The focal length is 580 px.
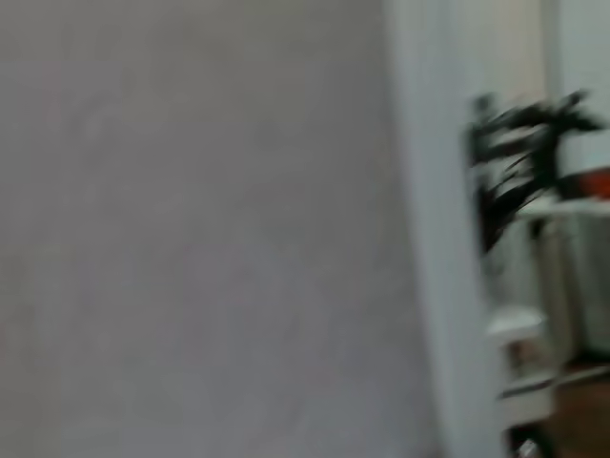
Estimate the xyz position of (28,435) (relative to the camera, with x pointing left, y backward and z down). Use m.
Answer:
(0.253, -0.520, 0.183)

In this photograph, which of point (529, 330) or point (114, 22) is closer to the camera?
point (114, 22)

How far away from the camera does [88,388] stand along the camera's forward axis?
52.7cm

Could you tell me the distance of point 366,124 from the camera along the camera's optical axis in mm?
560

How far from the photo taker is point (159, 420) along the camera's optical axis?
0.54 metres

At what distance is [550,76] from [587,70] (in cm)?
16.5

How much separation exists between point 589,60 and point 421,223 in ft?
8.15

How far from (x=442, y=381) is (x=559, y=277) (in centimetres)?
240.5

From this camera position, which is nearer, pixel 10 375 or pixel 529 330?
pixel 10 375

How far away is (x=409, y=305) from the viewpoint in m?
0.58

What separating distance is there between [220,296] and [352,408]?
173 millimetres

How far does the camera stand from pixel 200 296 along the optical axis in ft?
1.77

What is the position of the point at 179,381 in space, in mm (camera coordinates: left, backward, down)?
(123, -542, 141)

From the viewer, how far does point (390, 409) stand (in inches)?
22.90

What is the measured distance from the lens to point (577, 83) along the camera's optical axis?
2693 millimetres

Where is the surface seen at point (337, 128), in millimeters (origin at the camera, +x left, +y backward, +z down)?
(-25, -555, -98)

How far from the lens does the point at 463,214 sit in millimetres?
575

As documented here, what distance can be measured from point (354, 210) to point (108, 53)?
0.26m

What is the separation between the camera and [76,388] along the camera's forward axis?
0.53m

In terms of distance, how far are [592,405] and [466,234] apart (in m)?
2.09

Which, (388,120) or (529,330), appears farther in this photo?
(529,330)
